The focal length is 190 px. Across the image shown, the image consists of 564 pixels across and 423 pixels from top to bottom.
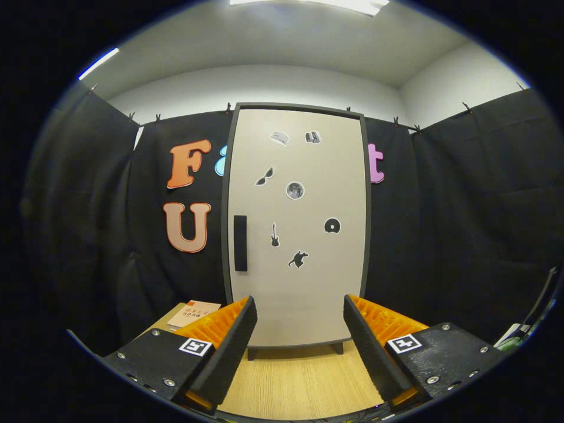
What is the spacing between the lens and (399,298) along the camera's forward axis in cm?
82.9

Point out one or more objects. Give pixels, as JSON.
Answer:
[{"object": "worktop", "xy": [298, 382]}, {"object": "shut cabinet door", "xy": [298, 235]}]

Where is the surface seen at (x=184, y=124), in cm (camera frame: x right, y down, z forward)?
(-47.1, -47.8, 74.6)

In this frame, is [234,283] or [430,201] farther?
[430,201]

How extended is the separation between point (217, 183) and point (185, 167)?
0.587ft

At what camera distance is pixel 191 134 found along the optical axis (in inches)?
29.27

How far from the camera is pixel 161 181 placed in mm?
727

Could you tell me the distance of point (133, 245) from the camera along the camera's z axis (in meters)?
0.701

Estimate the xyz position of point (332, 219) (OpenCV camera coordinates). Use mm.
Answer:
(93, 16, 346)

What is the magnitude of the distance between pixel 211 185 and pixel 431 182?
112.2 centimetres

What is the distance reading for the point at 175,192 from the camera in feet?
2.380

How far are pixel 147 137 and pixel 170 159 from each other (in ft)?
0.821

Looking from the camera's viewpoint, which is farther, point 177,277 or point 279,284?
point 177,277

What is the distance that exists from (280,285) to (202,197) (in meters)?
0.554

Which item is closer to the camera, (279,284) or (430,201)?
(279,284)

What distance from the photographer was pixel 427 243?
0.839 meters

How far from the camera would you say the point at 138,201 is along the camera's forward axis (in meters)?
0.717

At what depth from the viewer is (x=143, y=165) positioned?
0.726 meters
